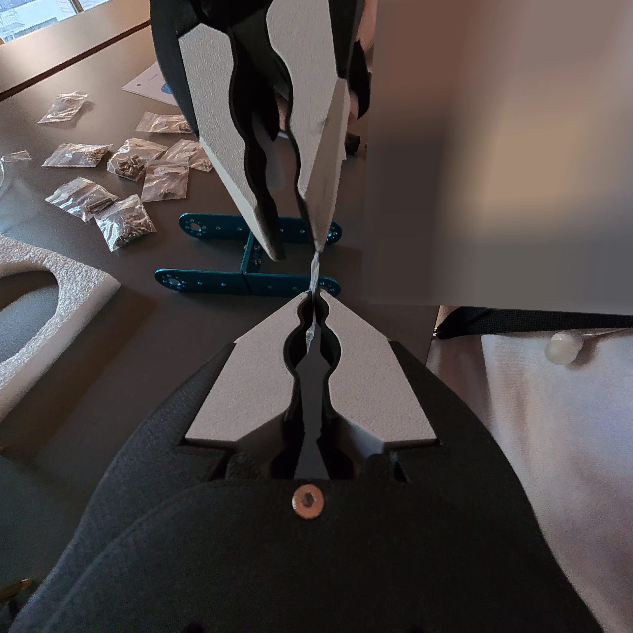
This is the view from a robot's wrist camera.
From the camera, how far is the point at (x=348, y=385) (metres)? 0.079
Need depth of the point at (x=270, y=103) from the camera. Measure in metres. 0.141
What's the distance from my viewpoint to the point at (x=465, y=376) (metres)? 0.186
